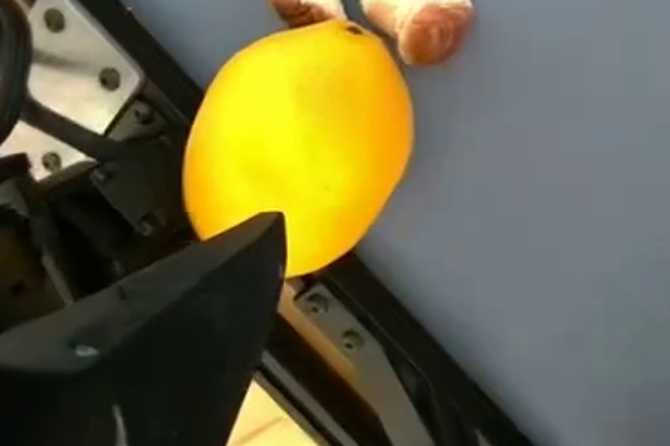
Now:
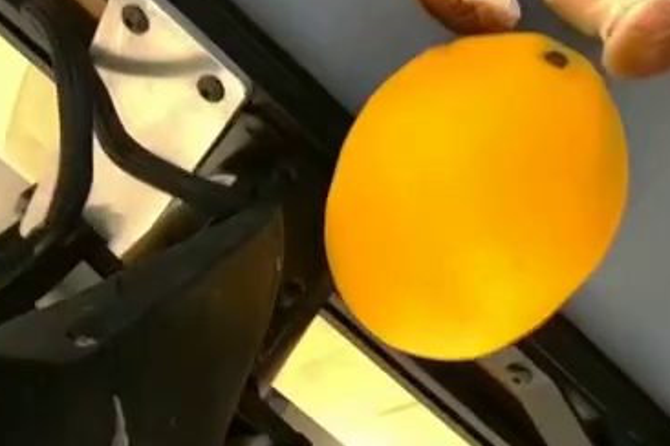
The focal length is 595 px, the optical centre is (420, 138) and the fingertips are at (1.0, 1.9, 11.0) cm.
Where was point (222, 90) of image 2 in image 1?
[119, 80]
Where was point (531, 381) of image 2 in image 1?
[363, 347]
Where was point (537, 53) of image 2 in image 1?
[341, 27]
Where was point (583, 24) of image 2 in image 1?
[386, 27]
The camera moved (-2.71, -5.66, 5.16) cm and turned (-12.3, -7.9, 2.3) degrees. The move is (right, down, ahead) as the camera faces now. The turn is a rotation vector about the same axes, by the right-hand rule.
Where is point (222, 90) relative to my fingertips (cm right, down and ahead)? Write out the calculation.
In image 1: (119, 80)
Lens distortion: small
With the camera's turn undone = (119, 80) rotated by (12.3, 7.9, -2.3) degrees = (202, -36)
Shift in y = -36 − 90 = -126 px
Pixels from centre = -36 − 138 = -174 px
Depth = (focal length × move down − pixels from centre × move ahead) ÷ shift = (595 × (-5.66) − (-174) × 5.16) ÷ (-126) = (-3367.7 − (-897.84)) ÷ (-126) = -2469.86 ÷ (-126) = 19.6 cm
Right of the camera = (x − centre x) × depth ÷ focal length = (222 − 420) × 19.6 ÷ 595 = -6.5 cm
Down from the camera = (y − centre y) × depth ÷ focal length = (90 − 138) × 19.6 ÷ 595 = -1.6 cm
From the fingertips = (right, down, depth) − fingertips = (-6.5, -1.6, 19.6) − (1.0, 1.9, 11.0) = (-7.5, -3.5, 8.6) cm
If I closed now, would that point be between the fingertips? no
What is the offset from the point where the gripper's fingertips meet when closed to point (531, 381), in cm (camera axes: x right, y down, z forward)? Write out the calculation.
In image 1: (363, 347)
Lens distortion: small
With the camera's turn undone = (363, 347) rotated by (12.3, 7.9, -2.3) degrees = (452, 211)
Shift in y = 211 − 381 = -170 px
Pixels from centre = 211 − 138 = 73 px
Depth = (focal length × move down − pixels from centre × move ahead) ÷ shift = (595 × (-5.66) − 73 × 5.16) ÷ (-170) = (-3367.7 − 376.68) ÷ (-170) = -3744.38 ÷ (-170) = 22.0 cm
Right of the camera = (x − centre x) × depth ÷ focal length = (531 − 420) × 22.0 ÷ 595 = 4.1 cm
Down from the camera = (y − centre y) × depth ÷ focal length = (381 − 138) × 22.0 ÷ 595 = 9.0 cm
From the fingertips = (right, down, depth) − fingertips = (4.1, 9.0, 22.0) − (1.0, 1.9, 11.0) = (3.1, 7.1, 11.0) cm
If I closed now, would that point be between the fingertips? no
